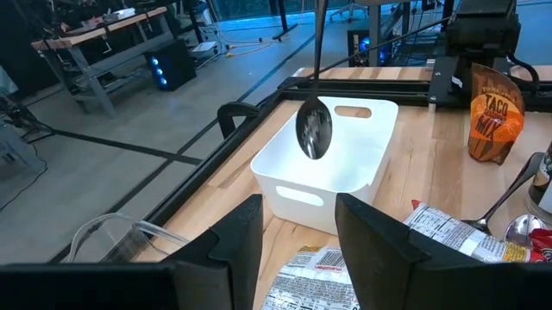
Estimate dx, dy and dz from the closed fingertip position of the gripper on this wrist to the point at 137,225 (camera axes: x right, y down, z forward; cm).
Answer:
(-14.3, 4.5, 15.4)

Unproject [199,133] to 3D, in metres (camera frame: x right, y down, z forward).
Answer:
(-0.670, -0.215, 2.400)

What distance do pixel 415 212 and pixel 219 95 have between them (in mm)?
2903

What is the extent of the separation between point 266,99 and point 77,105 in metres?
3.984

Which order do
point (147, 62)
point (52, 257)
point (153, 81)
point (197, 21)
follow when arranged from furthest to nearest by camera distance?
1. point (197, 21)
2. point (153, 81)
3. point (147, 62)
4. point (52, 257)

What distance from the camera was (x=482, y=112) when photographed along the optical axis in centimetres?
36.4

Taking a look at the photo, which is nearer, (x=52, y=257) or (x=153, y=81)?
(x=52, y=257)

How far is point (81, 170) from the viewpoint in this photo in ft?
7.475

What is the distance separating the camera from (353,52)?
2304mm

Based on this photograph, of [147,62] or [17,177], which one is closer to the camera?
[17,177]

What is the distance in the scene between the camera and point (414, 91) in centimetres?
55.6

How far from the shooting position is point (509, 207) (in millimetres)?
312

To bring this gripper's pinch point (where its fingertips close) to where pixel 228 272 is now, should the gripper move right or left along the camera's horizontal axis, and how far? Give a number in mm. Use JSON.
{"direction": "left", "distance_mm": 20}

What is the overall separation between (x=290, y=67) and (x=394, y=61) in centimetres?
128.6

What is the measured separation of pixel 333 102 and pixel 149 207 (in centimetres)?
163.1

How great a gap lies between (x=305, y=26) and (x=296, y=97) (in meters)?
4.387

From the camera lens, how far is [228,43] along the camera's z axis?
439.4cm

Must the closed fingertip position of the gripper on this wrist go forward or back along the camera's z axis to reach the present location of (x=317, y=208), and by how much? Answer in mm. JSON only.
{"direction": "forward", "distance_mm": 199}

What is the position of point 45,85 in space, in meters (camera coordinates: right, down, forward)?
(-3.190, -0.995, 3.794)

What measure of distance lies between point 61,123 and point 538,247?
4055 mm

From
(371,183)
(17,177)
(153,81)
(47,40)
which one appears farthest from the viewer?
(153,81)

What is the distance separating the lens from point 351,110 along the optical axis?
0.443m

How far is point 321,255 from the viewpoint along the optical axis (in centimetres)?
26.3

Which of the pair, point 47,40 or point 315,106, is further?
point 47,40

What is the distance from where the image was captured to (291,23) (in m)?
4.599

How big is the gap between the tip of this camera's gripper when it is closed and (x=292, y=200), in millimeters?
213

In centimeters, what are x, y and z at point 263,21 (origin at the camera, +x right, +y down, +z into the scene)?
(-24.9, -240.5, 488.0)
